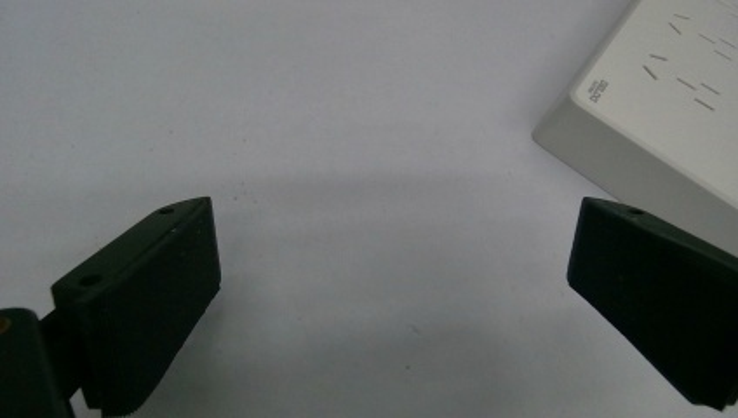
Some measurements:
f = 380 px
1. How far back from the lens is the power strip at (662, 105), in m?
around 0.143 m
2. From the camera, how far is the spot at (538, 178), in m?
around 0.147 m
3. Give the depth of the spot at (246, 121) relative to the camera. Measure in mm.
around 135 mm
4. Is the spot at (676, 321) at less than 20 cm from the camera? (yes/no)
yes
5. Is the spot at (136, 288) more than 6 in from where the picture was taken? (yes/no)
no
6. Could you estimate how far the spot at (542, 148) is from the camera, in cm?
around 15.5 cm
